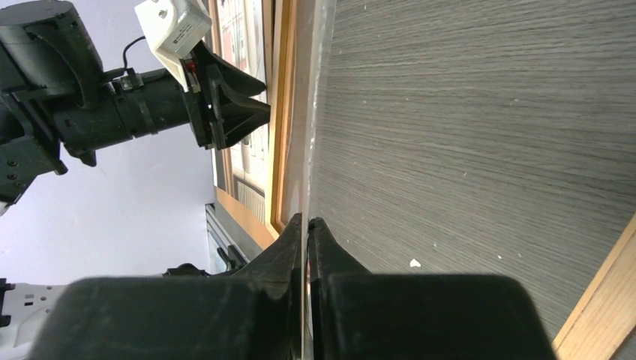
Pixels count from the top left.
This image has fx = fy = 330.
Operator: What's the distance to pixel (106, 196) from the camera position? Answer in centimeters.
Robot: 72.2 cm
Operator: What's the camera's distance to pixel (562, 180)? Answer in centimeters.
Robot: 15.1 cm
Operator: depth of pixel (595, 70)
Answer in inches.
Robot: 5.3 in
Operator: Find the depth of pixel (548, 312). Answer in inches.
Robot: 6.5 in
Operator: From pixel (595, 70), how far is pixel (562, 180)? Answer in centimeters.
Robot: 4.9 cm
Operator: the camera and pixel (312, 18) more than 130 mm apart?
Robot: Yes
